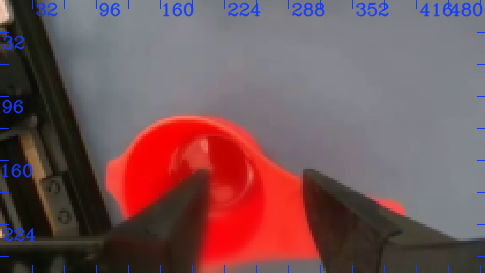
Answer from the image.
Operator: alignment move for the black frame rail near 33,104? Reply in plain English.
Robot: You'd go 0.137 m left and 0.012 m up.
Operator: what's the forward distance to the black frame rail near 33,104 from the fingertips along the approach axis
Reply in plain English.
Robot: 0.073 m more.
